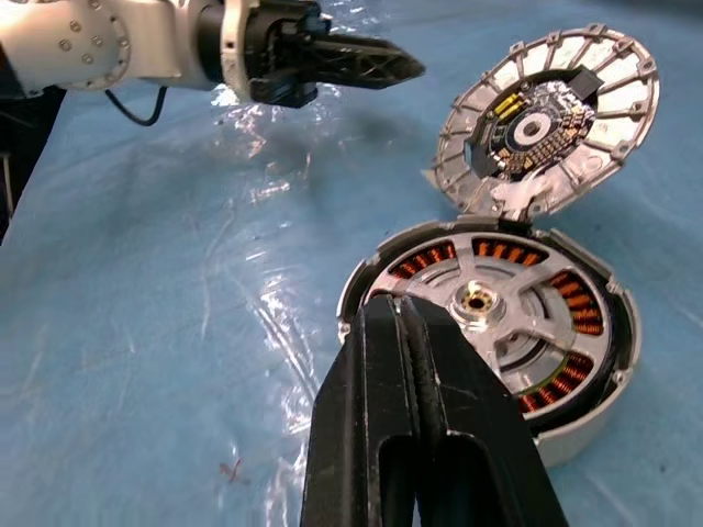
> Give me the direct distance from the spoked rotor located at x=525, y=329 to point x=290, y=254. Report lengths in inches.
5.0
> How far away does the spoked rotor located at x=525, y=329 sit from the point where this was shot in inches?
5.6
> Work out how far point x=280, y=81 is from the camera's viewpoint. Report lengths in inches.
10.0
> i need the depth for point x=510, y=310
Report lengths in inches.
5.9
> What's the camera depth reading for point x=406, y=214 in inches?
9.2
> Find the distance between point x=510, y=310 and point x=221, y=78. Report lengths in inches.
8.8
